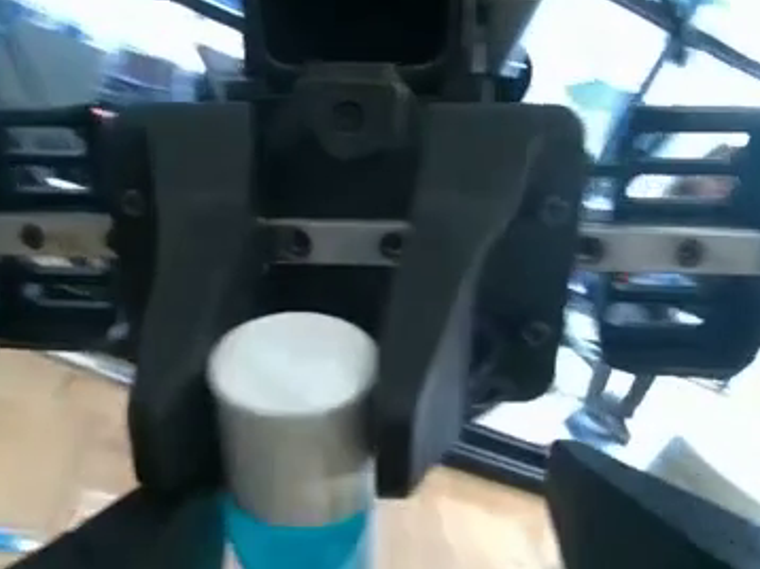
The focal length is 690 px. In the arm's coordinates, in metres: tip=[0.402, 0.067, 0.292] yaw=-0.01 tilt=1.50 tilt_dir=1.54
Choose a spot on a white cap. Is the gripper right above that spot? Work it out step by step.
White cap: pixel (294, 400)
Where the gripper would land: (403, 463)
Gap right in the image ~ -0.023 m
Gap up in the image ~ -0.020 m (as if seen from straight overhead; perspective puts the point's pixel above the landing spot)
Image right, in the arm's axes = (cos(yaw), sin(yaw)) = (cos(-0.01), sin(-0.01)) = (1.000, -0.010)
Image up, in the arm's axes = (-sin(yaw), cos(yaw)) = (0.010, 1.000)
Move = gap right * image right + gap up * image up = -0.023 * (1.000, -0.010) + (-0.020) * (0.010, 1.000) = (-0.023, -0.020) m
New position = tip + move = (0.402, 0.067) + (-0.023, -0.020) = (0.379, 0.047) m
Length of the move = sqrt((-0.023)**2 + (-0.020)**2) = 0.030 m
Lined up (within 0.02 m)? 0.030 >= 0.02, so no
